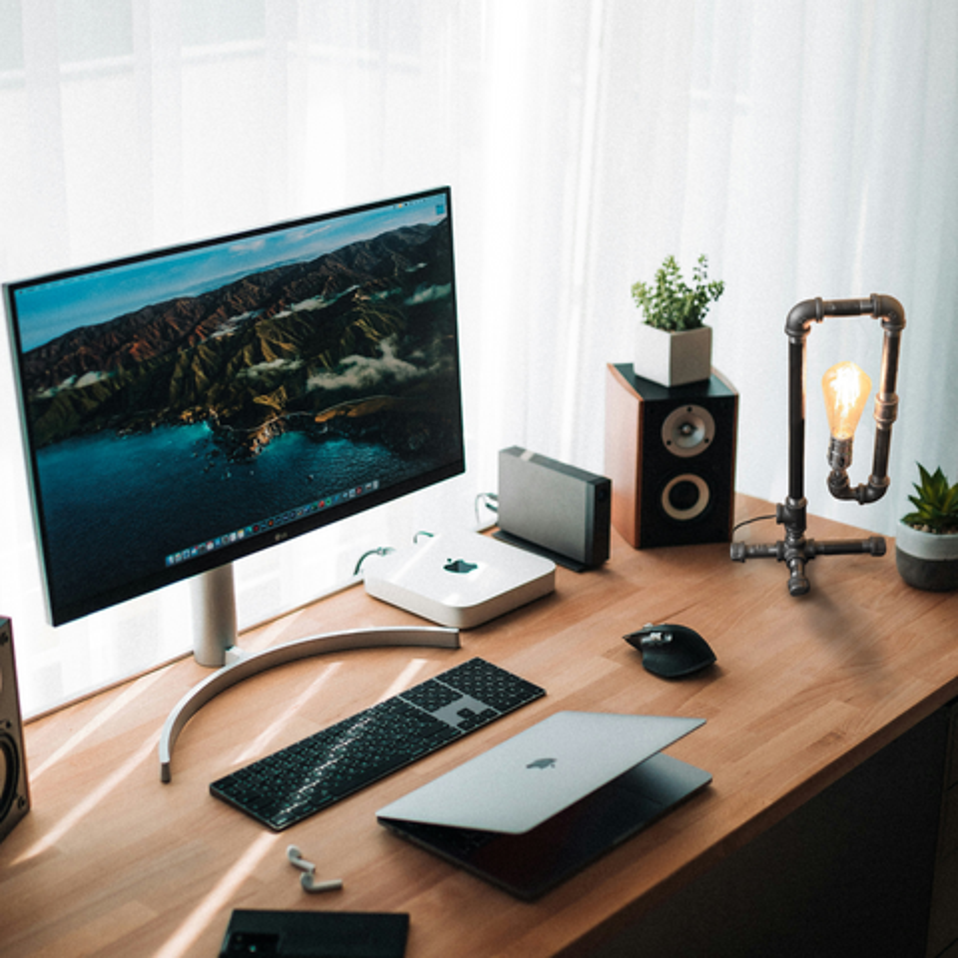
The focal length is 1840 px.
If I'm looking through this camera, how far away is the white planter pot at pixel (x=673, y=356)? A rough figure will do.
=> Roughly 252 cm.
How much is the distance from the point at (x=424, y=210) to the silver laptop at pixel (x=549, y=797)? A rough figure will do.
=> Roughly 77 cm.
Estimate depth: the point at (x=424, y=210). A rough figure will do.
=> Roughly 225 cm.
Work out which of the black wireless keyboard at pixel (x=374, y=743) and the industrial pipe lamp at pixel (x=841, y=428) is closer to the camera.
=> The black wireless keyboard.
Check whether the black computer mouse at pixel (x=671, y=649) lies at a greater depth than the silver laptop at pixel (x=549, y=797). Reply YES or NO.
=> YES.
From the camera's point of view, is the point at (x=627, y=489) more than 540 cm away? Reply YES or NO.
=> NO.
